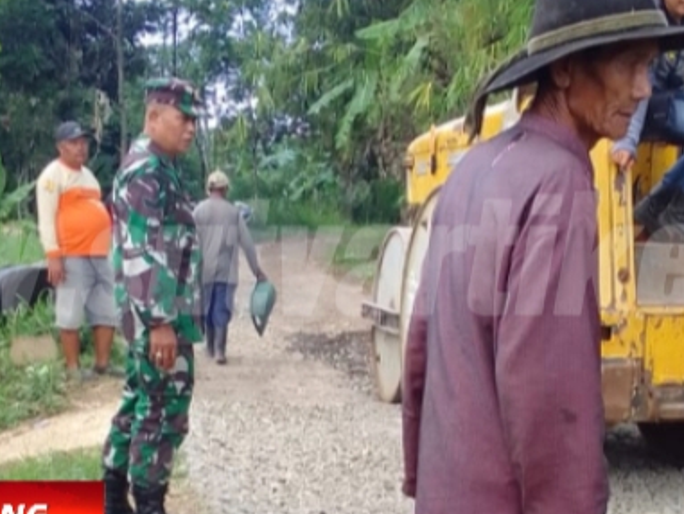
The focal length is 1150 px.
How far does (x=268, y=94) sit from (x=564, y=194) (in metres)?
15.1

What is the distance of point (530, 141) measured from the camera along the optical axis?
2.17 metres

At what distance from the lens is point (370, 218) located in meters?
20.2

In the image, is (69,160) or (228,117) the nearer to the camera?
(69,160)

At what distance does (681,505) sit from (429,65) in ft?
26.7

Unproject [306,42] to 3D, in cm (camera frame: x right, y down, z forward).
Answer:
(-51, -310, 1660)

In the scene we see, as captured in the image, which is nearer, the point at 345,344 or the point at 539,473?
the point at 539,473

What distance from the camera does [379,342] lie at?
8.01 metres

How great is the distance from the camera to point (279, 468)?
5887mm

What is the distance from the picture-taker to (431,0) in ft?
41.0

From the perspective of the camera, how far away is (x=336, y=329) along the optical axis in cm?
1219

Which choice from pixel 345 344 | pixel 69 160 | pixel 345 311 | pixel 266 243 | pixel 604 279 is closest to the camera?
pixel 604 279

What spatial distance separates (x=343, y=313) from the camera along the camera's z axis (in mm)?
13226

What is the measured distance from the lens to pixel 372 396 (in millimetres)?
8381

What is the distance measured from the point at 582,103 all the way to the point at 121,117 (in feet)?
62.4

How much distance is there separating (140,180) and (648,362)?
7.56 ft

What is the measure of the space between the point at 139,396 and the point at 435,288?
2.29m

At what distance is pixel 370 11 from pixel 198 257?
12.5m

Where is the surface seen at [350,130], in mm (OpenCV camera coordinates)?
(127, -1751, 15876)

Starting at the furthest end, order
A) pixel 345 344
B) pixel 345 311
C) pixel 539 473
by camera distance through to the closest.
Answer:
pixel 345 311
pixel 345 344
pixel 539 473

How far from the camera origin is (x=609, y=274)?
494 centimetres

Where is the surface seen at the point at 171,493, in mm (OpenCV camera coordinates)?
(-781, 1083, 5286)

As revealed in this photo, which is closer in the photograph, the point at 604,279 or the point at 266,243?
the point at 604,279
